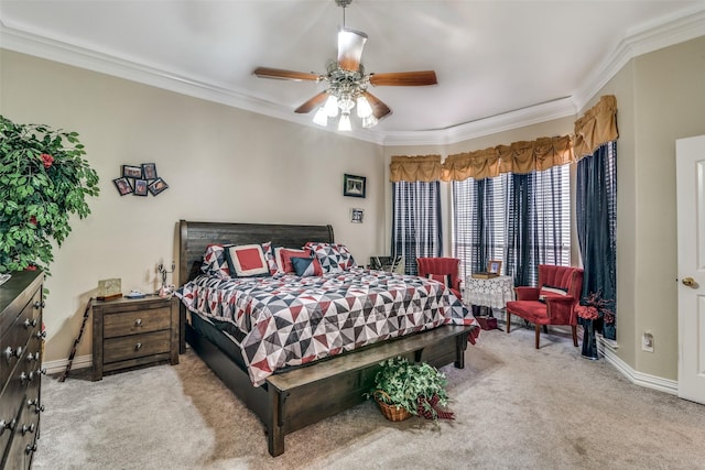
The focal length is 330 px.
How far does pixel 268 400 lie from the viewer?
6.40 ft

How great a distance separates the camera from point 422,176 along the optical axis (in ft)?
17.5

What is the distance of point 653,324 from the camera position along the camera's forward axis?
2746 mm

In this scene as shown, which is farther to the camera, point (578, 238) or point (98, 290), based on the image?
point (578, 238)

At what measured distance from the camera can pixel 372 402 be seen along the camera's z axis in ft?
7.90

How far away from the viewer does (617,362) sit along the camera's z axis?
307 centimetres

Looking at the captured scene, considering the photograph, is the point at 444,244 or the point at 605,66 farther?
the point at 444,244

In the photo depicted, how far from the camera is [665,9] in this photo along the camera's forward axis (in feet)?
8.20

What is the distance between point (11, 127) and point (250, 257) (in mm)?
2046

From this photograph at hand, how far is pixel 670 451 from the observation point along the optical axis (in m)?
1.90

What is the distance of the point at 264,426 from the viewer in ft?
6.97

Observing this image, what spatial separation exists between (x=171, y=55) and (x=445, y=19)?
2.58m

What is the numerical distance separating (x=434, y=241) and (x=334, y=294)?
3.28m

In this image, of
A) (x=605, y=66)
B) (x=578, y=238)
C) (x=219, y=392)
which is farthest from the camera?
(x=578, y=238)

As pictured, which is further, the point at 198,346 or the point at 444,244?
the point at 444,244

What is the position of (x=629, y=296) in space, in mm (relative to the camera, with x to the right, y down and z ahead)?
(2486, 554, 2922)

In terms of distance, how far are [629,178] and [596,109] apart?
2.86ft

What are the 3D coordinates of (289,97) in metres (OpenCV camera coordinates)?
(-0.79, -1.71, 4.05)

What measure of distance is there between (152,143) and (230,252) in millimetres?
1406

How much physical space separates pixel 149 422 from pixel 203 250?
1839mm

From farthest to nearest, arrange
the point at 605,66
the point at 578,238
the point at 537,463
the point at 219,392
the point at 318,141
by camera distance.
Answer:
the point at 318,141 > the point at 578,238 > the point at 605,66 > the point at 219,392 > the point at 537,463

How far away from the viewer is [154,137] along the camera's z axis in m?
3.45

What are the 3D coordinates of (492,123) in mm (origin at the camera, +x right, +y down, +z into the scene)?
(2060, -1632, 4777)
